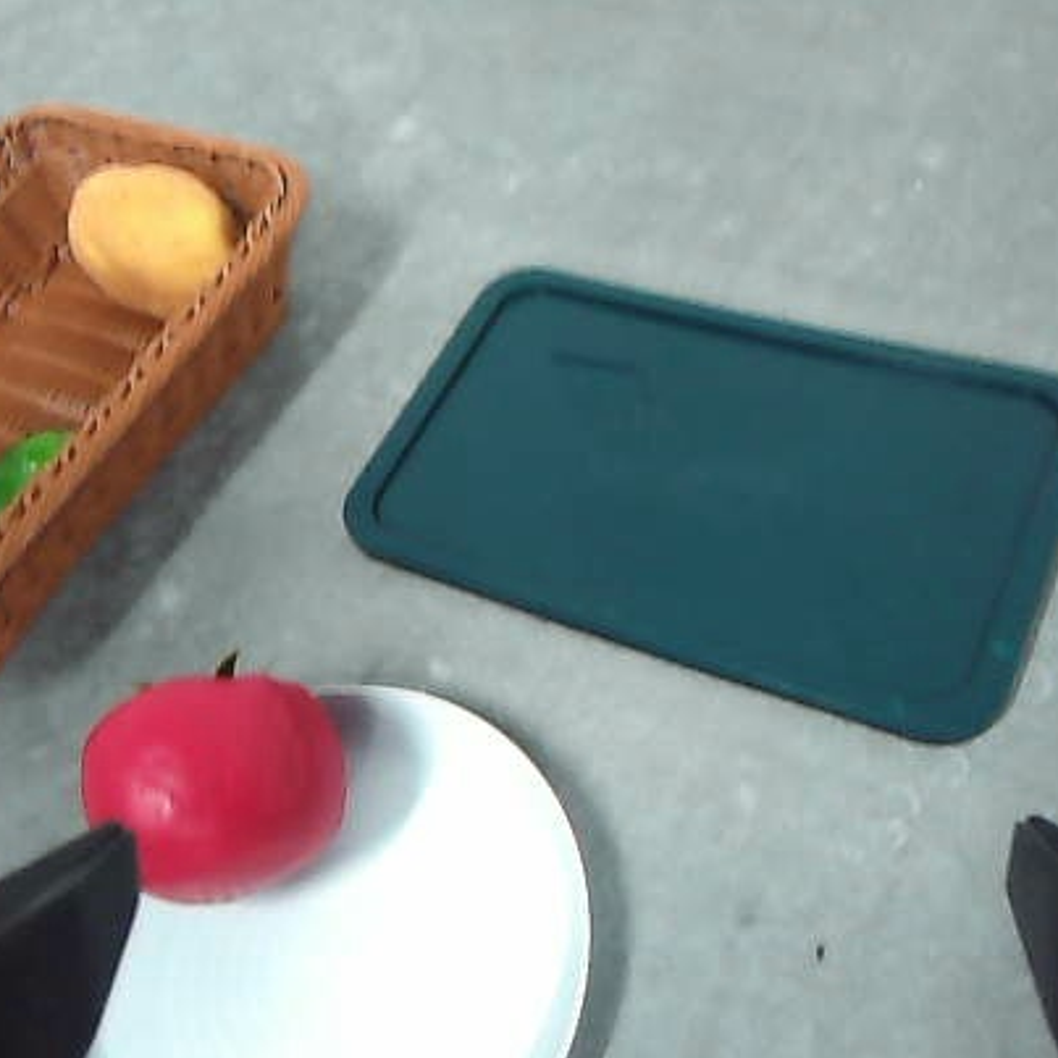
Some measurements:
Where along the depth axis is the orange-yellow fruit, counting from the camera in cm? Just the number. 50.6
What is the longest dimension of the dark green tray in cm? Just the number. 26.8
What distance separates the orange-yellow fruit @ (150, 234) from the dark green tray @ (736, 497) in cm? Just the number. 27.3
Depth estimate for the dark green tray, please. Measure in cm. Just the number. 45.6
